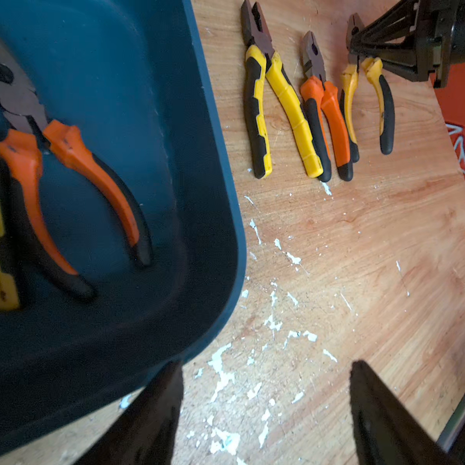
Q1. In the left-right direction, how far is the orange-and-black combination pliers at pixel x=319, y=89 from the fingers? Roughly is fine. Tell me briefly.
A1. About 6 cm right, I think.

Q2. Along the gripper's pointing direction, how far is the fingertip plane from the yellow-handled pliers at pixel x=371, y=63? Roughly is fine. Tell me briefly.
A2. Still 29 cm.

Q3. The yellow-handled pliers at pixel x=371, y=63 are to the right of the end effector, true? Return a boolean.
A3. true

